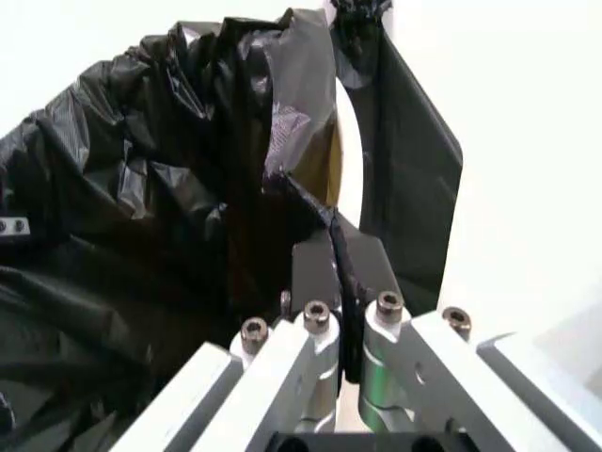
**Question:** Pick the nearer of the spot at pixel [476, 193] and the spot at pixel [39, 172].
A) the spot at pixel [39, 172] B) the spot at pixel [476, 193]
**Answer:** A

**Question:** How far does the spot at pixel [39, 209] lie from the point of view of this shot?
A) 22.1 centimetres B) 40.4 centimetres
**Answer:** A

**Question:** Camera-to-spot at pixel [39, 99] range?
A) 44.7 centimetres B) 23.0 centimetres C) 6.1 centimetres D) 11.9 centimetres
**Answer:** A

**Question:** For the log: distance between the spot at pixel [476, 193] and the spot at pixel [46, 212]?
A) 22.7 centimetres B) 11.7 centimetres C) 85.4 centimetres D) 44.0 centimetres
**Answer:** D

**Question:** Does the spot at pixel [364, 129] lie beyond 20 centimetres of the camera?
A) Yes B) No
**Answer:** A

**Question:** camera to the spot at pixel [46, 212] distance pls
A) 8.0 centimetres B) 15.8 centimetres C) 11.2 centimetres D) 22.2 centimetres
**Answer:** D

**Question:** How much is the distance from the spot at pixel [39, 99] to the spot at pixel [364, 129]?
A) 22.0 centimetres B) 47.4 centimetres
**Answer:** B

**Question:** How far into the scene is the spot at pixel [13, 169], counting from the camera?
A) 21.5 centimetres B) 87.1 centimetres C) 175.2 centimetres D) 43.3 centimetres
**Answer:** A

